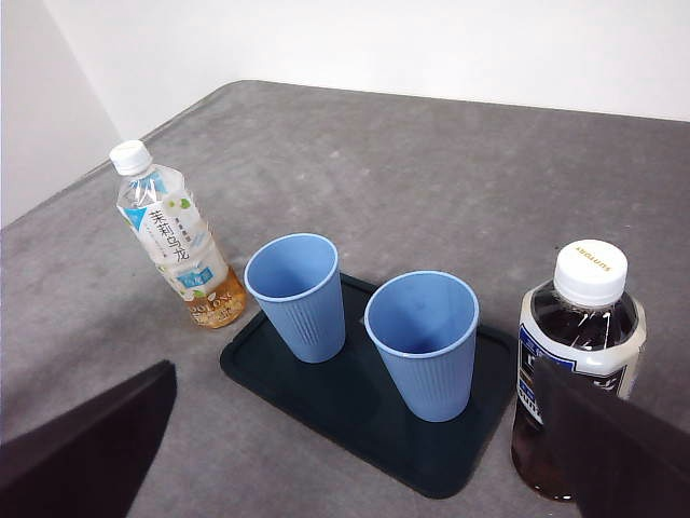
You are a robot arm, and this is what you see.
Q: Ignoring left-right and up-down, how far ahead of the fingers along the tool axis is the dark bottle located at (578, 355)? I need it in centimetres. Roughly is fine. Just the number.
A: 10
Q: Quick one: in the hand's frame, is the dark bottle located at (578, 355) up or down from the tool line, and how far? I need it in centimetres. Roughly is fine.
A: down by 6
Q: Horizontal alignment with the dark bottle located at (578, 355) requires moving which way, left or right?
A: right
